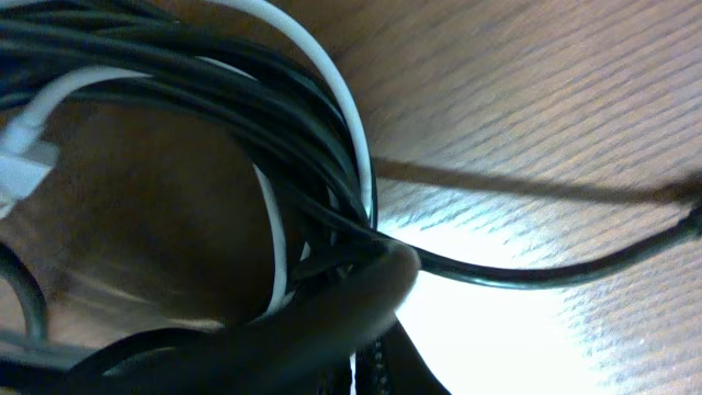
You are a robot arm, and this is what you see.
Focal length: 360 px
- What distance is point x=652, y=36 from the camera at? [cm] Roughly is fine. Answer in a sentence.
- Along the camera's viewing axis, point x=652, y=36 is 9 cm out.
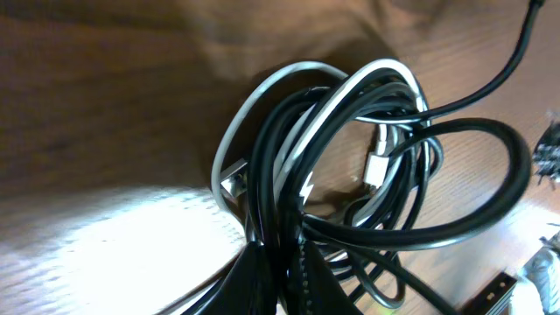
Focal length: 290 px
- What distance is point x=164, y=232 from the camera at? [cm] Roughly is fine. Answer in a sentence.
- Along the camera's viewing axis, point x=164, y=232 is 10 cm out.
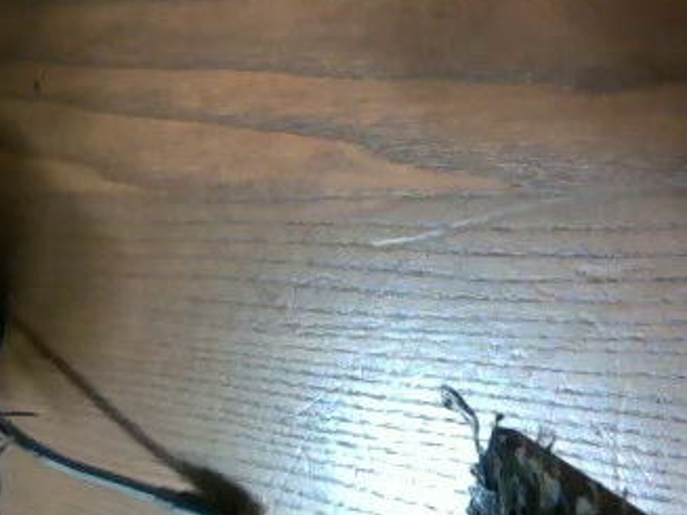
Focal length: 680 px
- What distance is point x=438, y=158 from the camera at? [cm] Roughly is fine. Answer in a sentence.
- Along the camera's viewing axis, point x=438, y=158 is 17 cm out.
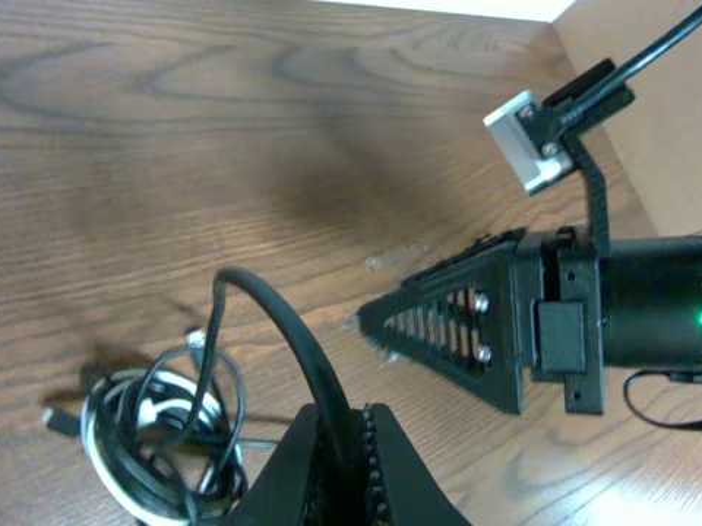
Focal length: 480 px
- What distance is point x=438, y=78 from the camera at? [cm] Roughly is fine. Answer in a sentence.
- Along the camera's viewing axis, point x=438, y=78 is 60 cm out.
